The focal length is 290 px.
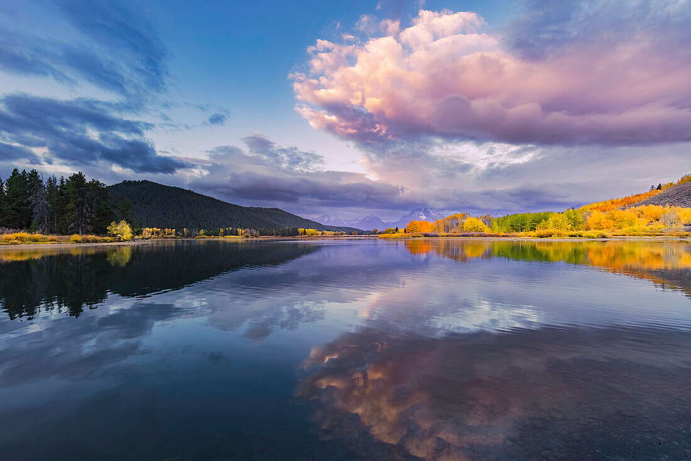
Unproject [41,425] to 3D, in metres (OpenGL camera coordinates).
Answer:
(-8.46, -5.43, -8.02)

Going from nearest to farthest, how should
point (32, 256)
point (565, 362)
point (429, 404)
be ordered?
point (429, 404) < point (565, 362) < point (32, 256)

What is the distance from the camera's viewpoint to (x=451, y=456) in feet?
21.7

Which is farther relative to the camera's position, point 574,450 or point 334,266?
point 334,266

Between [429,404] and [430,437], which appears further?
[429,404]

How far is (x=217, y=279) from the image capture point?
34.6 metres

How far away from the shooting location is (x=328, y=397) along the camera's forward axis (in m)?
9.17

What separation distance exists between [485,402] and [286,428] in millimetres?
5908

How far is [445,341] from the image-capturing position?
14.0m

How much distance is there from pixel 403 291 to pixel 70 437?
22515 mm

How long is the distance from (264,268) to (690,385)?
1698 inches

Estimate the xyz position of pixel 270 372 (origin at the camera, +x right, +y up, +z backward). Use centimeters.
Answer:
(-290, -547, -1112)

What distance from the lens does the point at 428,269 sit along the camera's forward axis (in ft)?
138

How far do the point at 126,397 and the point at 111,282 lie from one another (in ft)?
91.0

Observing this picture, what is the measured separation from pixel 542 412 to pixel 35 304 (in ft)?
103

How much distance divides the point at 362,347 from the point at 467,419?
241 inches

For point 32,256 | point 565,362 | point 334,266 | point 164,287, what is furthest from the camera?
point 32,256

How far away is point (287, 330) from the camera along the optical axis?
52.3 ft

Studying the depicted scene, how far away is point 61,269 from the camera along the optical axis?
3869 centimetres

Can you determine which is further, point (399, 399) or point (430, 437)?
point (399, 399)

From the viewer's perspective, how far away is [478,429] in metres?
7.50

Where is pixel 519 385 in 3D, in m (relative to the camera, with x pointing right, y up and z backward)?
(5.88, -5.26, -9.75)

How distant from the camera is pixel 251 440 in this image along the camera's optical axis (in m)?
7.31
